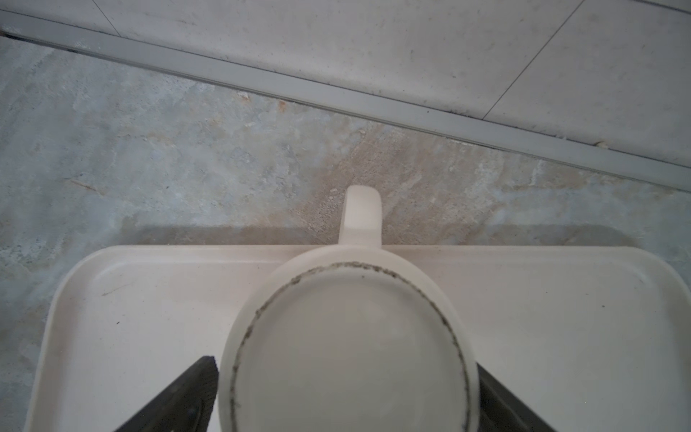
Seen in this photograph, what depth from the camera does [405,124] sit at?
202 mm

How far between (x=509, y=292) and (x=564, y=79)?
0.134 metres

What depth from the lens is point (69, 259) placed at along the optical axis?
16.9cm

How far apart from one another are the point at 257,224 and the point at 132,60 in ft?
0.552

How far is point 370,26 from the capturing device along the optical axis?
0.490ft

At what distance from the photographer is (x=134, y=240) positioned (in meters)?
0.173

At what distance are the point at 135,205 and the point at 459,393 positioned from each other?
222 mm

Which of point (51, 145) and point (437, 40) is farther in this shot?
point (51, 145)

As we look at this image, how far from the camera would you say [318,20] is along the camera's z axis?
6.02 inches

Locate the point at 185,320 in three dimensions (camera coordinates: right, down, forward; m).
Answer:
(-0.098, 0.056, 0.160)

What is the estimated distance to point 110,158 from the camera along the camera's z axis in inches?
7.36

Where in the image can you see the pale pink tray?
(130, 299)

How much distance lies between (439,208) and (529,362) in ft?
0.360

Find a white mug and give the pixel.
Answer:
[348,355]

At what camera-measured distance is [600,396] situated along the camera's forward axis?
15.4cm

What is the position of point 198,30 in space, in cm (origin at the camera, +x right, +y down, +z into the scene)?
(-9.9, -13.5, 17.6)

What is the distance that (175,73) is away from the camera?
0.663 feet

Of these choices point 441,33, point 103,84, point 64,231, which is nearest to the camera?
point 441,33

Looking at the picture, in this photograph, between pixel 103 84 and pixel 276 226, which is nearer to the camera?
pixel 276 226
